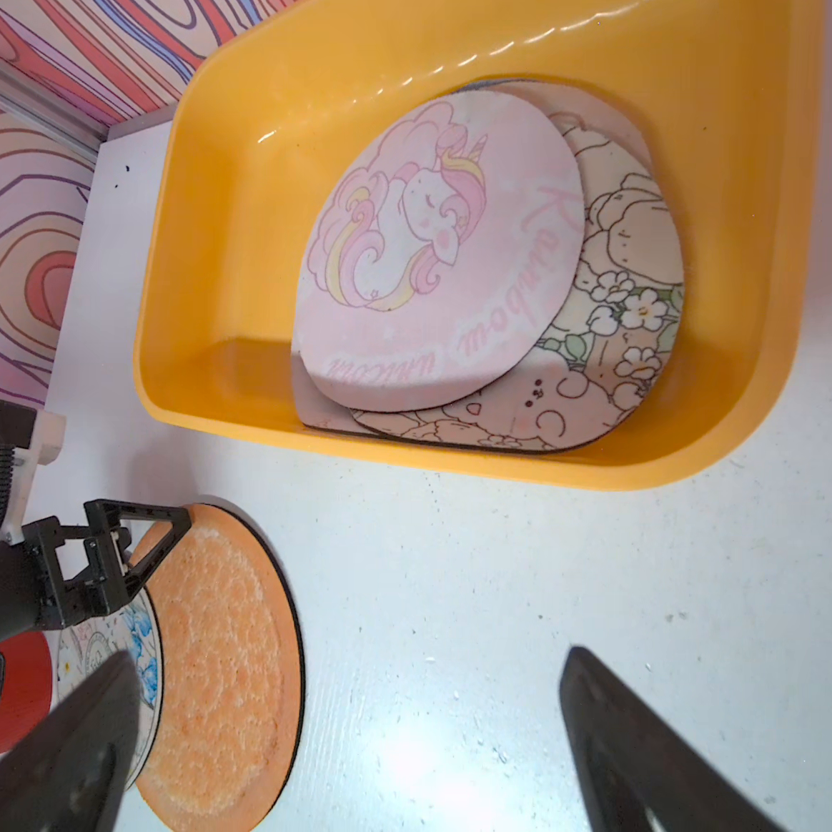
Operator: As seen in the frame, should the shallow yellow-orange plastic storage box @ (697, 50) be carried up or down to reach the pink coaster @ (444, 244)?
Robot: Down.
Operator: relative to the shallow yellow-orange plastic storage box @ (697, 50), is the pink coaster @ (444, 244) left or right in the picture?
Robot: Left.
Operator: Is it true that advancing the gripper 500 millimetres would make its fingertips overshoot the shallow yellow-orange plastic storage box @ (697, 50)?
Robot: Yes.
